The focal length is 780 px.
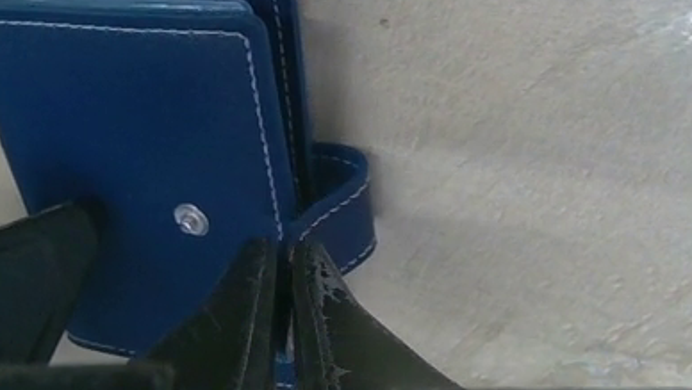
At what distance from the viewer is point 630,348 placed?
19.0cm

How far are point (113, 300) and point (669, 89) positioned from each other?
0.459ft

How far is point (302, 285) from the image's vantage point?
0.376 feet

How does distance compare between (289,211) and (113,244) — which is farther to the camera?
(113,244)

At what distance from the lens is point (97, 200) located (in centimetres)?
17.9

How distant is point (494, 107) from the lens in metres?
0.160

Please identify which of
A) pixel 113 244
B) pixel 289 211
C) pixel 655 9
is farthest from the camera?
pixel 113 244

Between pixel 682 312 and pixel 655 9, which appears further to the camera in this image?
pixel 682 312

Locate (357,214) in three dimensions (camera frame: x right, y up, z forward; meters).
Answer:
(0.002, -0.004, 0.170)

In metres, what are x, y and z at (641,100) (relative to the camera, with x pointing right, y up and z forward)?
(0.057, 0.019, 0.152)

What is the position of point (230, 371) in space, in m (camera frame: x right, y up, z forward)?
(-0.012, -0.018, 0.082)

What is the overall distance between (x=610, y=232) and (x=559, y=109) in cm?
3.3

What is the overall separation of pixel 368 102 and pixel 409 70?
0.039ft

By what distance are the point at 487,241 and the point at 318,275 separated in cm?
7.0

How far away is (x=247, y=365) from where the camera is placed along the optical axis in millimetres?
84

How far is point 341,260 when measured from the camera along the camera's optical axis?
172 mm

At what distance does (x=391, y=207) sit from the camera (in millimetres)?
180

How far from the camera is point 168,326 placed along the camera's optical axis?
7.84 inches

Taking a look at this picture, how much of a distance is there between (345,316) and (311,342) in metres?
0.010

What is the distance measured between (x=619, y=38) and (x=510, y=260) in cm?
5.9

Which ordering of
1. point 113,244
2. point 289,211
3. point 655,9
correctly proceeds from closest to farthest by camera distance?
point 655,9 < point 289,211 < point 113,244

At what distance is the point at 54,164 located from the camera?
176 millimetres
